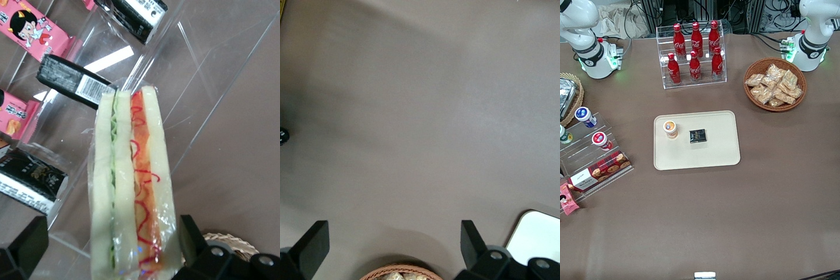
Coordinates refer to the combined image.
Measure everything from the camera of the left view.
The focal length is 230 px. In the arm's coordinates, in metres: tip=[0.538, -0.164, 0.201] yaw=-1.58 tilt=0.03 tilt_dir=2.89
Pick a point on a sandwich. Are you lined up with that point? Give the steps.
Sandwich: at (129, 187)
Going straight down, the gripper lands at: (115, 217)
Gap right in the picture: about 0.010 m
Gap up in the picture: about 0.025 m
Picture right, in the arm's axes = (cos(yaw), sin(yaw)) = (cos(-1.58), sin(-1.58)) = (-0.009, -1.000)
Picture up, in the arm's axes = (-sin(yaw), cos(yaw)) = (1.000, -0.009)
Move = gap right * picture right + gap up * picture up = 0.010 * (-0.009, -1.000) + 0.025 * (1.000, -0.009) = (0.025, -0.010) m
New position = tip + move = (0.538, -0.164) + (0.025, -0.010) = (0.563, -0.174) m
Distance to move = sqrt(0.025^2 + (-0.010)^2) = 0.027 m
Lined up (within 0.02 m)? 0.027 >= 0.02, so no
